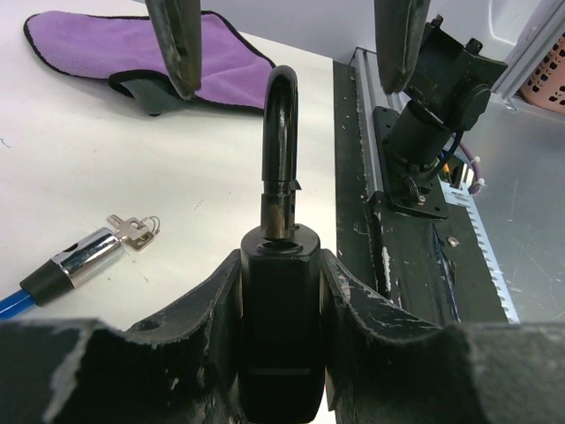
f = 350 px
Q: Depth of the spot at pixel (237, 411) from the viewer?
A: 11.2 cm
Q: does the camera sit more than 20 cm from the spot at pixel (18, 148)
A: yes
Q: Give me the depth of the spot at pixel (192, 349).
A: 6.4 cm
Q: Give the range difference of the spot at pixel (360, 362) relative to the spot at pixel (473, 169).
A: -38.7 cm
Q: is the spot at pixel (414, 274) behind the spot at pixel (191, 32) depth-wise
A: yes
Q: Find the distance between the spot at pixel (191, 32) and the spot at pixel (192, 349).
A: 7.7 cm
